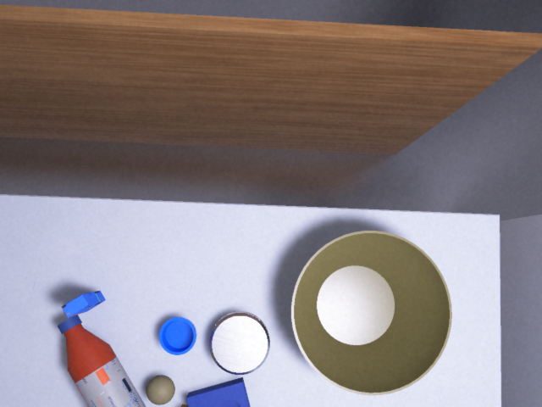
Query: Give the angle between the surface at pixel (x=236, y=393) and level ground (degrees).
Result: 0°
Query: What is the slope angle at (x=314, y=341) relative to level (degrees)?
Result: 65°
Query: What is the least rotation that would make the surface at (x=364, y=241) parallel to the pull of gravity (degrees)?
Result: 20°
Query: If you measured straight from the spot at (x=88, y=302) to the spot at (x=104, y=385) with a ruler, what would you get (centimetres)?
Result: 11 centimeters
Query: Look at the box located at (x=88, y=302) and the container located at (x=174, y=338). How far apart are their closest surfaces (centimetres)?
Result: 9 centimeters
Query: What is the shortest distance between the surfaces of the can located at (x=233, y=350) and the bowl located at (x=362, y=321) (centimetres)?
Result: 5 centimeters
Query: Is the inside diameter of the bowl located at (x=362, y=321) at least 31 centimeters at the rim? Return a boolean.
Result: false
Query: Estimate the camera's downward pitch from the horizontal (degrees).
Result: 83°
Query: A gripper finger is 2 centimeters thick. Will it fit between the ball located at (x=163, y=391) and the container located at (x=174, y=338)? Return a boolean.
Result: true
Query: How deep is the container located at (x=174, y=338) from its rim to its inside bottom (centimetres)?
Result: 2 centimeters
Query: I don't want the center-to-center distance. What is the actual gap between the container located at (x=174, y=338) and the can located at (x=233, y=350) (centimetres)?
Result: 2 centimeters
